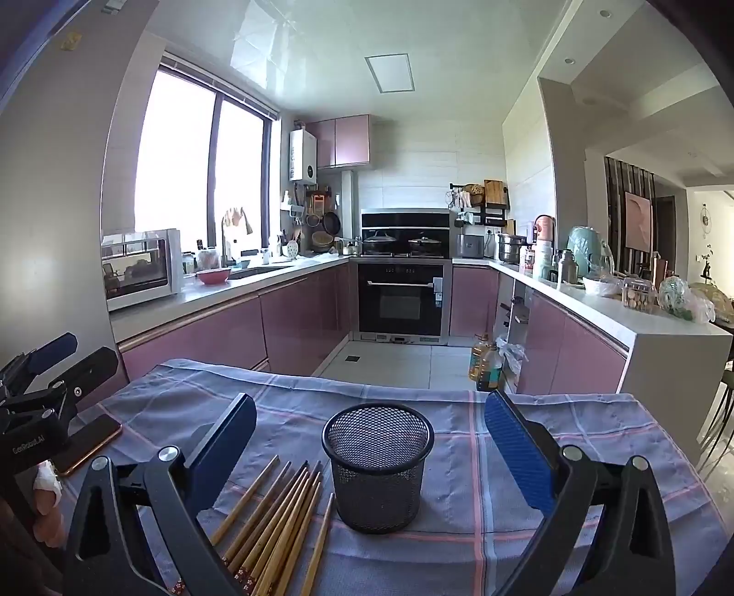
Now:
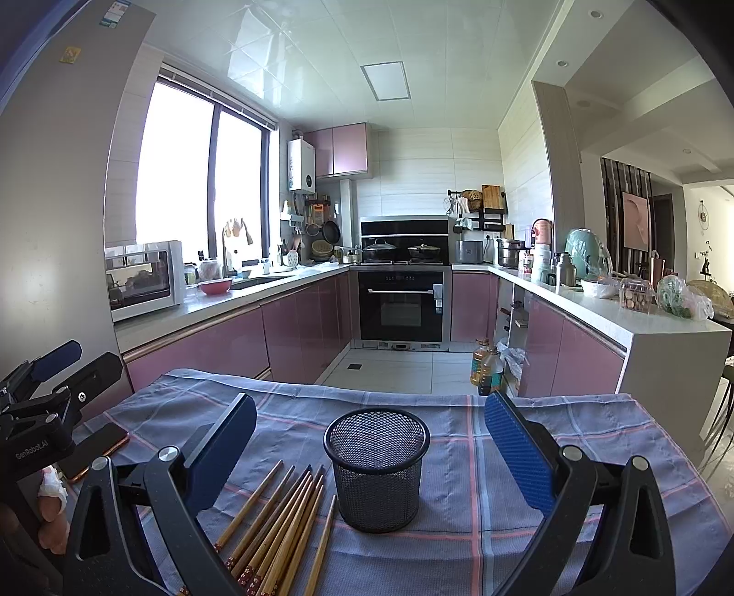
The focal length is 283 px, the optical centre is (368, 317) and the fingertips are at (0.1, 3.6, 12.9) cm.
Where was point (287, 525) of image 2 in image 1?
[283, 523]
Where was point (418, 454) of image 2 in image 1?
[421, 453]
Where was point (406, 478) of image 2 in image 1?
[408, 478]
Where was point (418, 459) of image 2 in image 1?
[421, 459]
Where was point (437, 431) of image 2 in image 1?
[438, 427]
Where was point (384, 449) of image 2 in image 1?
[385, 447]
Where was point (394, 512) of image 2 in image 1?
[394, 513]
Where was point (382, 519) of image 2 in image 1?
[382, 519]
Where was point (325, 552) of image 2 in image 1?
[322, 552]
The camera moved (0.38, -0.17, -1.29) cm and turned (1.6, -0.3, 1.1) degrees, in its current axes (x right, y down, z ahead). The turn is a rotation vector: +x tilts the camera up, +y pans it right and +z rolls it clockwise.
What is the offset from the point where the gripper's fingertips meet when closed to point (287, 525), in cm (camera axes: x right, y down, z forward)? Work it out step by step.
Match in image 1: (283, 523)
Lens distortion: large, but it has little effect on this depth
With the camera's turn undone = (283, 523) rotated by (-1.6, 0.3, -1.1) degrees = (287, 537)
Shift in y = 537 - 525 = 12 px
Pixels from centre = 537 - 317 = 220 px
Depth = (focal length * move down - pixels from centre * move ahead) / shift = (283 * (-0.17) - 220 * (-1.29)) / 12 = (-48.11 - (-283.8)) / 12 = 235.69 / 12 = 19.6 cm
Right of the camera: about -7.4 cm
Down from the camera: about 18.7 cm
Offset = (right, down, depth) - fingertips = (-7.4, 18.7, 19.6) - (0.1, 3.6, 12.9) = (-7.5, 15.1, 6.7) cm
If I closed now, would that point be between the fingertips? no
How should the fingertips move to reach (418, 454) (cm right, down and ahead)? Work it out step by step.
Match in image 1: (421, 453)
Lens distortion: small
With the camera's turn undone = (421, 453) rotated by (-1.6, 0.3, -1.1) degrees = (426, 462)
Shift in x = 426 - 418 = 8 px, too small to triangulate
Depth: about 19.1 cm
Right of the camera: about 3.7 cm
Down from the camera: about 10.2 cm
Offset = (right, down, depth) - fingertips = (3.7, 10.2, 19.1) - (0.1, 3.6, 12.9) = (3.6, 6.6, 6.2) cm
If I closed now, would that point be between the fingertips? no
